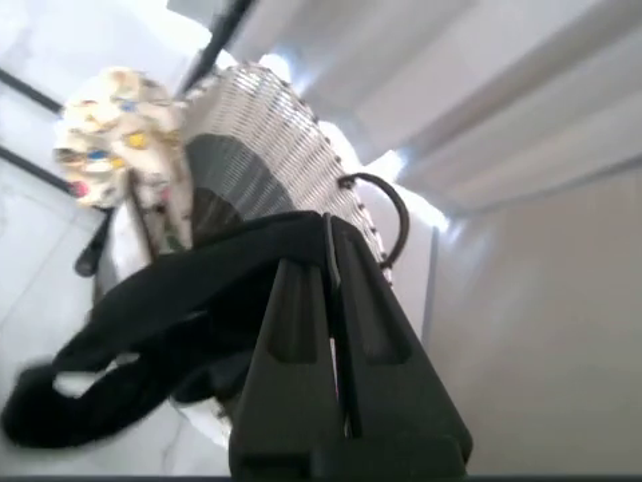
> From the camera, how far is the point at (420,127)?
The point at (420,127) has a depth from the camera of 120.9 centimeters.
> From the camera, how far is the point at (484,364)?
The point at (484,364) has a depth from the camera of 116.0 centimeters.
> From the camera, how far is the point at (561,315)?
The point at (561,315) has a depth from the camera of 108.0 centimeters.
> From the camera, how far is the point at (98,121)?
The point at (98,121) has a depth from the camera of 38.7 centimeters.
